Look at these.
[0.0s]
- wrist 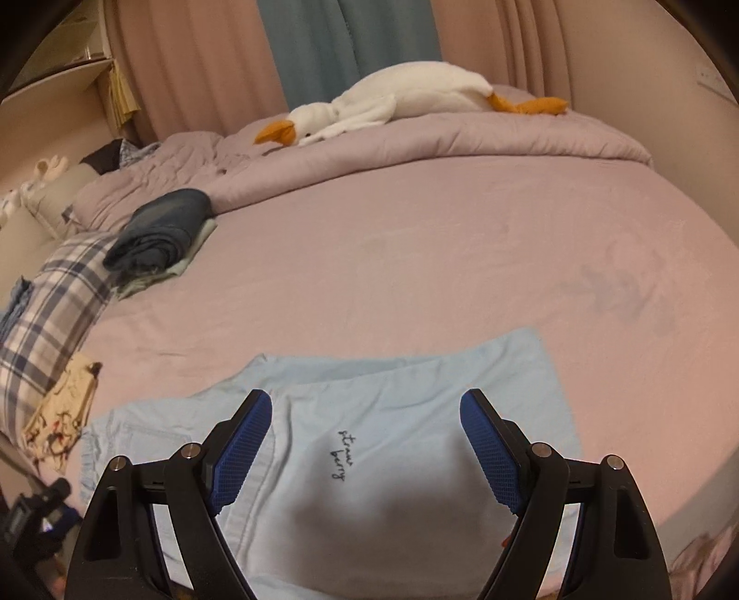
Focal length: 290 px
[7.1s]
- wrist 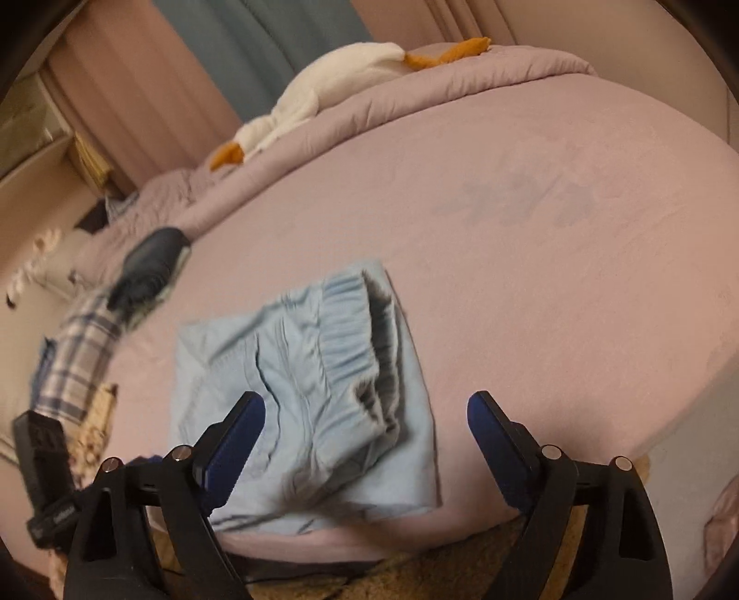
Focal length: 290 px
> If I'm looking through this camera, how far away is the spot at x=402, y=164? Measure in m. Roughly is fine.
0.36
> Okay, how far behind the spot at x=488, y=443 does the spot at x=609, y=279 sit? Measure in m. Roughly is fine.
0.05
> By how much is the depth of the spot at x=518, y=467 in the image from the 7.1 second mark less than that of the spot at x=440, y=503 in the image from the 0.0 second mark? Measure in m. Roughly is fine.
0.08
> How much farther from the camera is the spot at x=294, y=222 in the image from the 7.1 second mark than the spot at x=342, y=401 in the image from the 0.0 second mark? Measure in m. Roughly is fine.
0.19
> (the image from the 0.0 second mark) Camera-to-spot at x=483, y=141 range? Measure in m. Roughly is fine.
0.48
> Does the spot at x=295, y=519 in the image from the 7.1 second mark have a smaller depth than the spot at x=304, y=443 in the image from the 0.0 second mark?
yep
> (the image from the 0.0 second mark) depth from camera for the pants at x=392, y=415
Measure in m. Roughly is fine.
0.19
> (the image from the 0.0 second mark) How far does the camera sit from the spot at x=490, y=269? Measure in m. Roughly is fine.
0.27
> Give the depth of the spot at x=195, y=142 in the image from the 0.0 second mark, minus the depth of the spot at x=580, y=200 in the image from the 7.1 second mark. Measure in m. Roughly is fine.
0.71
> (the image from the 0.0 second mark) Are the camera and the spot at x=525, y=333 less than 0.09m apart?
nope
